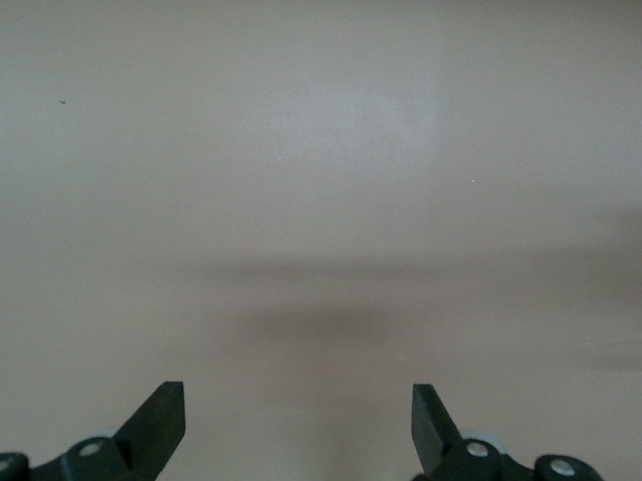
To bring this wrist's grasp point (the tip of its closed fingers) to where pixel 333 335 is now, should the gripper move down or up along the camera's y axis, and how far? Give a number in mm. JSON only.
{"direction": "down", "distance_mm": 73}

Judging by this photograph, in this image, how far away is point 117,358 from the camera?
1.943 ft

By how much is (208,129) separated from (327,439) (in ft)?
1.641

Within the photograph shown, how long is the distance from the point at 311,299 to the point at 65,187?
1.272 feet

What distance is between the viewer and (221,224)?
1.829 ft

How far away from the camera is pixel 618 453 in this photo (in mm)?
606

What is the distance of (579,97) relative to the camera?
20.56 inches

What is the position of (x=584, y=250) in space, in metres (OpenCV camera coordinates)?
(0.375, 0.007, 0.556)

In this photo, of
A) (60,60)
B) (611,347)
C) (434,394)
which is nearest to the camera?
(434,394)

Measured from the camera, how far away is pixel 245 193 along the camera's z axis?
1.805ft

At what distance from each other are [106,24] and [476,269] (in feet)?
2.009

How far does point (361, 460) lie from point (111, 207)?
0.542 metres

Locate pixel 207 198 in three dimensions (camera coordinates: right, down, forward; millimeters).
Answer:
(-166, -65, 552)

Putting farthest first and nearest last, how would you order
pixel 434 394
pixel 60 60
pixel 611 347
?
1. pixel 611 347
2. pixel 60 60
3. pixel 434 394

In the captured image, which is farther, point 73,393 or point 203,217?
point 73,393

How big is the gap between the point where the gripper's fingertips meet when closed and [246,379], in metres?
0.467

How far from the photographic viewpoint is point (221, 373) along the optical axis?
0.594 m

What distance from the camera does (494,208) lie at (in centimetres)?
54.9

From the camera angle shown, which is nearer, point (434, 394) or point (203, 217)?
point (434, 394)

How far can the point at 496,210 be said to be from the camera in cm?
54.9

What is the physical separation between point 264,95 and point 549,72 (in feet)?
1.264

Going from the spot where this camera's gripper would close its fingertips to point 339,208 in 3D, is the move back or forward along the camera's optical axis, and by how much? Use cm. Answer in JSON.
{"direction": "forward", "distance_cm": 38.7}

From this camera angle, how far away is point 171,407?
0.139m

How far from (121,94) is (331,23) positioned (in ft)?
0.989

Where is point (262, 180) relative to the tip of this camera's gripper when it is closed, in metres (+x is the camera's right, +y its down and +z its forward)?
(-0.077, -0.152, 0.383)

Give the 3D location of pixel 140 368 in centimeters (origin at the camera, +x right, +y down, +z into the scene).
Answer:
(-28.2, 19.0, 59.4)

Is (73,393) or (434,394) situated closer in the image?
(434,394)
